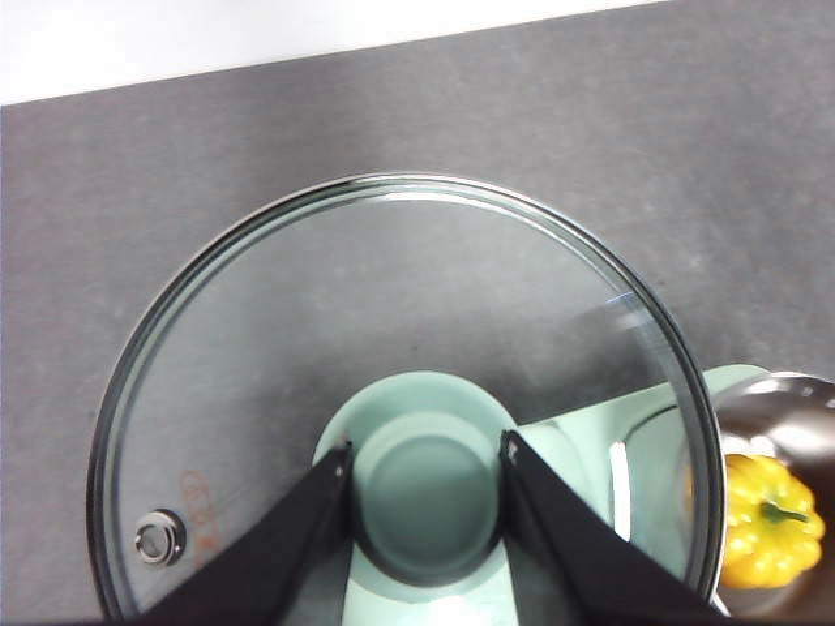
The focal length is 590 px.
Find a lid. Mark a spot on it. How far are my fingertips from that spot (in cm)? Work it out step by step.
Where the fingertips would meet: at (432, 456), depth ≈ 12.3 cm
Lid: at (355, 283), depth ≈ 47.7 cm
Forward = object depth - fingertip depth = 47.7 - 12.3 = 35.4 cm
Right of the fingertips ≈ -5.9 cm
Down from the fingertips ≈ -5.4 cm
Distance = √(forward² + right² + down²) = √(35.4² + (-5.9)² + (-5.4)²) = 36.3 cm
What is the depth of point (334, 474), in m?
0.103
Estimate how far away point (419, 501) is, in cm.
10.4
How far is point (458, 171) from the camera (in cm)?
52.7
